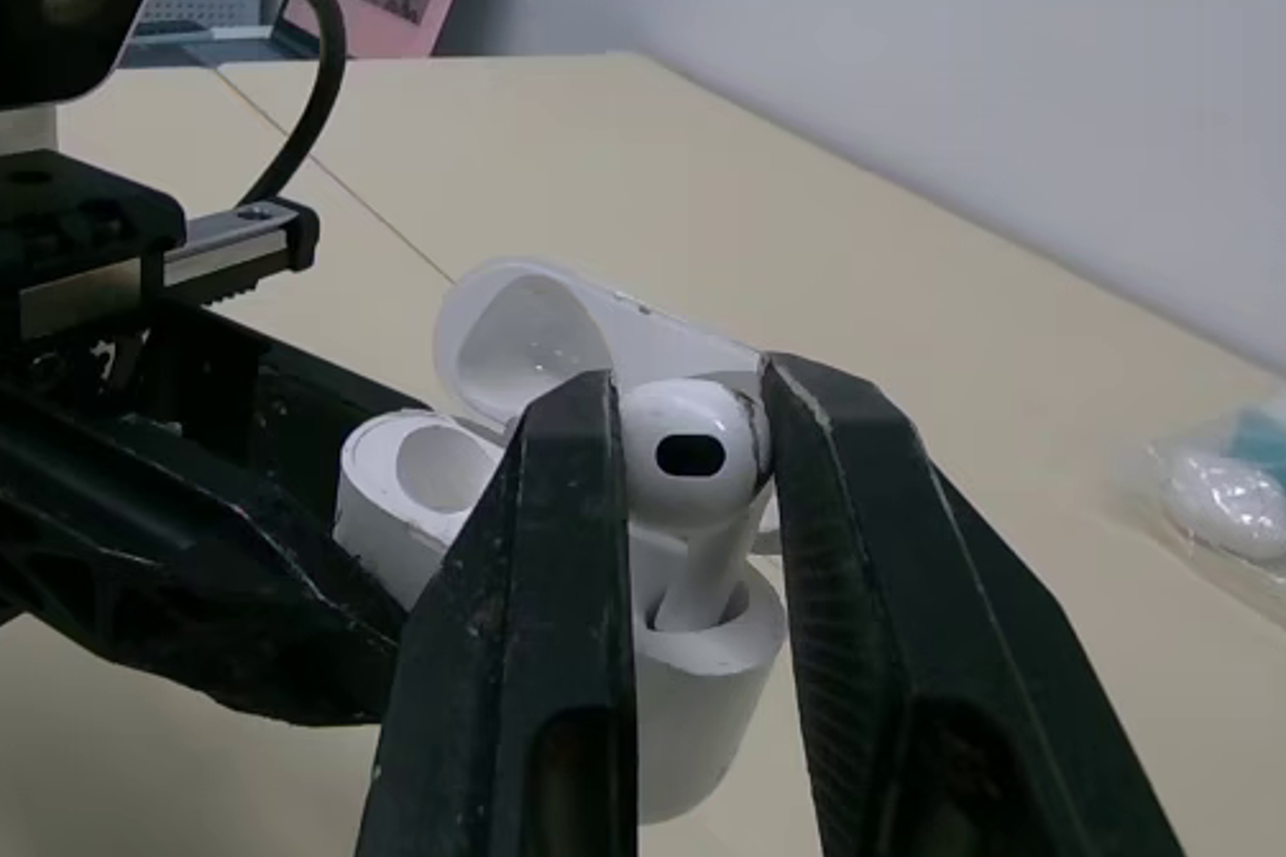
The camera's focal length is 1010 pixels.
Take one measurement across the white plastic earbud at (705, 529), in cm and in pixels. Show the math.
Physical size ≈ 2.5 cm
Opposite edges: (688, 380), (717, 623)
Size in pixels = √((717 − 688)² + (623 − 380)²) = 245 px
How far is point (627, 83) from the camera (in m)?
0.836
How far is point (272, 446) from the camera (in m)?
0.144
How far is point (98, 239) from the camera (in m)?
0.131
